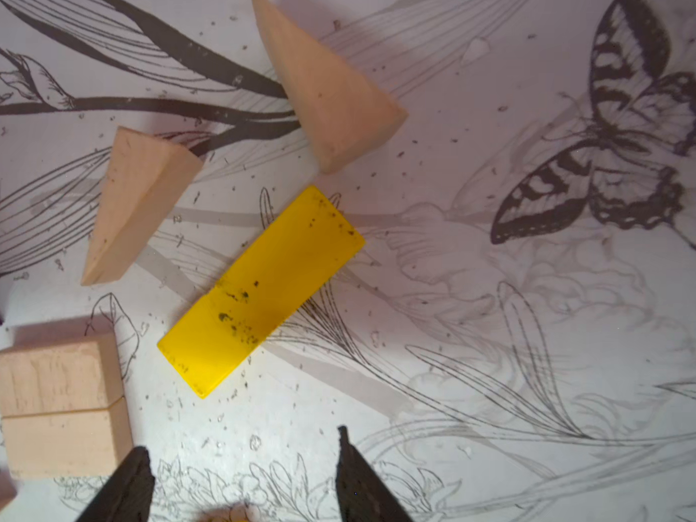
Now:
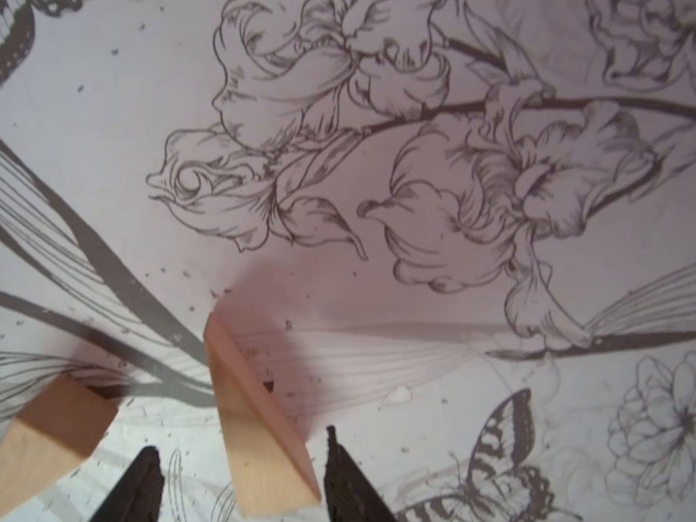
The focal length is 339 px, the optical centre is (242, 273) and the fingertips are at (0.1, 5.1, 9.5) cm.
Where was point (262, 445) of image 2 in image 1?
[328, 72]
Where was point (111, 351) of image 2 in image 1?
[187, 115]
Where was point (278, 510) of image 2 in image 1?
[364, 136]
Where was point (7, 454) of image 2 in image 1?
[117, 161]
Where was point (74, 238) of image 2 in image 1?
[139, 28]
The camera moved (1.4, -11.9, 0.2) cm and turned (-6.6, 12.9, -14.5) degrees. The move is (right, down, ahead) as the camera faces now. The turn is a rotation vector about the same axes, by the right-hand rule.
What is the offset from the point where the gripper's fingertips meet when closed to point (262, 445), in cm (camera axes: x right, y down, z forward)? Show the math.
In image 1: (328, 72)
Lens distortion: small
With the camera's turn undone = (328, 72) rotated by (6.6, -12.9, 14.5) degrees = (307, 47)
Shift in y = 47 - 445 = -398 px
Pixels from centre = 47 - 273 = -226 px
Depth = (focal length × move down - pixels from centre × move ahead) / shift = (339 × (-11.9) - (-226) × 0.2) / (-398) = (-4034.1 - (-45.2)) / (-398) = -3988.9 / (-398) = 10.0 cm
Right of the camera ≈ 0.6 cm
Down from the camera ≈ 4.7 cm
Offset = (right, down, depth) - fingertips = (0.6, 4.7, 10.0) - (0.1, 5.1, 9.5) = (0.5, -0.4, 0.5) cm
Between the fingers? maybe
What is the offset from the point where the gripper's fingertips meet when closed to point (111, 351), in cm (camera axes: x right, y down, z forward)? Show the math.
In image 1: (187, 115)
Lens distortion: small
With the camera's turn undone = (187, 115) rotated by (6.6, -12.9, 14.5) degrees = (152, 34)
Shift in y = 34 - 351 = -317 px
Pixels from centre = 34 - 273 = -239 px
Depth = (focal length × move down - pixels from centre × move ahead) / shift = (339 × (-11.9) - (-239) × 0.2) / (-317) = (-4034.1 - (-47.8)) / (-317) = -3986.3 / (-317) = 12.6 cm
Right of the camera ≈ -4.9 cm
Down from the camera ≈ 2.7 cm
Offset = (right, down, depth) - fingertips = (-4.9, 2.7, 12.6) - (0.1, 5.1, 9.5) = (-5.0, -2.4, 3.1) cm
Between the fingers? no
